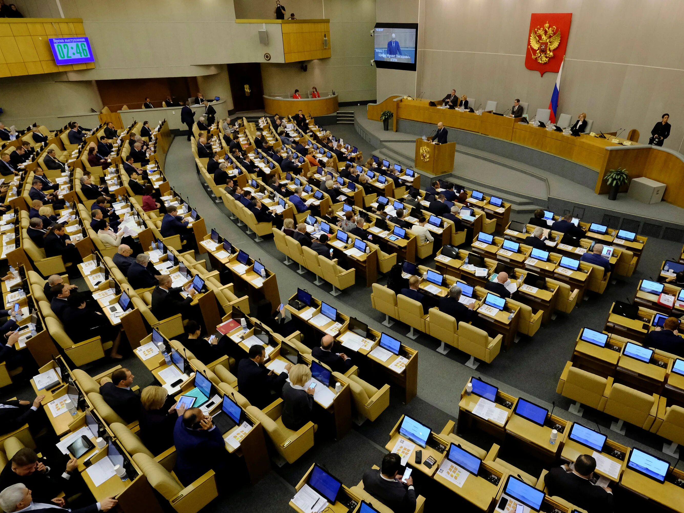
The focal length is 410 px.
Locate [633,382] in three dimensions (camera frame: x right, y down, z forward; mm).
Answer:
(3839, 1656, 5300)

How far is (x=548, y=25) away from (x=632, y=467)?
47.3ft

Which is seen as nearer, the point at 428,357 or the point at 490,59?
the point at 428,357

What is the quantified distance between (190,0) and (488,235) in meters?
17.8

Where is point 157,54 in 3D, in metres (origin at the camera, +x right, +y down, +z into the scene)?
(-8.35, -9.15, 18.51)

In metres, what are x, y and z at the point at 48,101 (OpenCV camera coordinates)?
(-12.63, -6.68, 17.66)

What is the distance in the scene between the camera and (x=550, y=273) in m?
7.53

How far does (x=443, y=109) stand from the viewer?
1620 centimetres

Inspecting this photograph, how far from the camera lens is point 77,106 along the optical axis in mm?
18370

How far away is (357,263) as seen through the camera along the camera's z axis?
8.29 m

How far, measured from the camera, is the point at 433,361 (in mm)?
6420

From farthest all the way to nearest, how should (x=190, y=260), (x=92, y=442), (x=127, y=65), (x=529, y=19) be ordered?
(x=127, y=65)
(x=529, y=19)
(x=190, y=260)
(x=92, y=442)

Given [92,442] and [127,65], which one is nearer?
[92,442]

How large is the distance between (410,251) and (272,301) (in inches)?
123

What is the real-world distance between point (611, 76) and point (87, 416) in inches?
596

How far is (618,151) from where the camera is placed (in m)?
10.6

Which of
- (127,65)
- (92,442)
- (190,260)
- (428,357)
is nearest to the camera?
(92,442)

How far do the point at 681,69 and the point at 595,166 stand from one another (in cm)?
295

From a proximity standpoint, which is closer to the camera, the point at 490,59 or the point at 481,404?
the point at 481,404

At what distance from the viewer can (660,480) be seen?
3843mm

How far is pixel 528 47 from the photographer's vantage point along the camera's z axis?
14.5 m

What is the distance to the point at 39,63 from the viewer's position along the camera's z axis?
636 inches

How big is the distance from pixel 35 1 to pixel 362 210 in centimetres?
1713
